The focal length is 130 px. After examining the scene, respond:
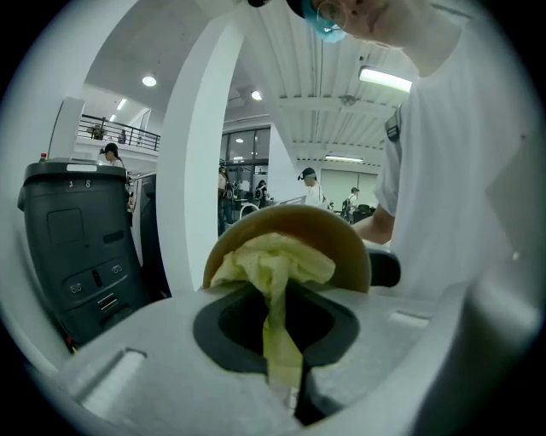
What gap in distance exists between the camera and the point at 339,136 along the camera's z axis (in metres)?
2.847

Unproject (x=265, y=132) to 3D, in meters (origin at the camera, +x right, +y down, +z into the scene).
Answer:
(-0.303, -3.635, 5.017)

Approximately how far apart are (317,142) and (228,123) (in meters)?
4.288

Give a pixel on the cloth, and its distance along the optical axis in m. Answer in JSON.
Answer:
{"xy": [274, 266], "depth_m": 0.080}

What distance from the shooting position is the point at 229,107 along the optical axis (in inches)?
172.58

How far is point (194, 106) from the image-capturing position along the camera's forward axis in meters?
0.378

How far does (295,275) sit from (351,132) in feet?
12.238

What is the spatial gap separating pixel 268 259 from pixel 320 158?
17.727 ft

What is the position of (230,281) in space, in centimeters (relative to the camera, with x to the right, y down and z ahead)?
(-3.0, 4.7, 8.4)

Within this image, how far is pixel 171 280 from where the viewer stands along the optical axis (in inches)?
22.39

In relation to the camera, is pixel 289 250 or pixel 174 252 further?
pixel 174 252

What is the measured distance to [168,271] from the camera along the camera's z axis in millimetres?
561

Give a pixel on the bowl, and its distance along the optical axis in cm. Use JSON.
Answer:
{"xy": [337, 237], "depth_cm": 7.3}

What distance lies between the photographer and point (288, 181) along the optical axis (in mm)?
4965

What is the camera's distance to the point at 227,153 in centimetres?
567.6

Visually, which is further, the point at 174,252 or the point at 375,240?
the point at 174,252

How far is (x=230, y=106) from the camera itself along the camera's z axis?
4.343 meters

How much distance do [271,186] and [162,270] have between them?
4746 mm

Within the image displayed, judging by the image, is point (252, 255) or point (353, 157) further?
point (353, 157)
